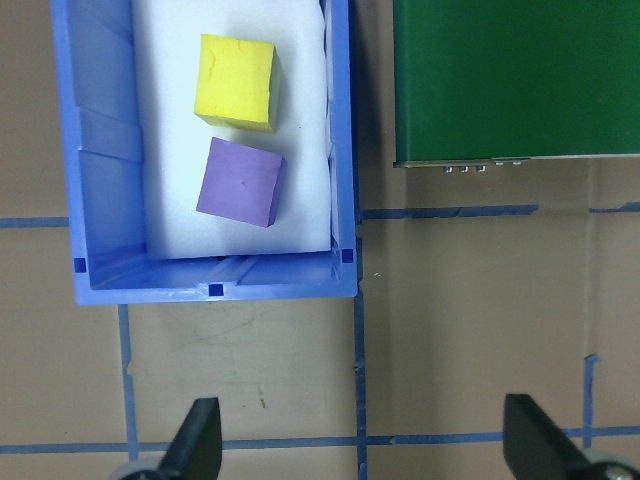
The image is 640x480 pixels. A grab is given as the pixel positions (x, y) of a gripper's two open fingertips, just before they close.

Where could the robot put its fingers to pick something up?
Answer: [[199, 173], [290, 194]]

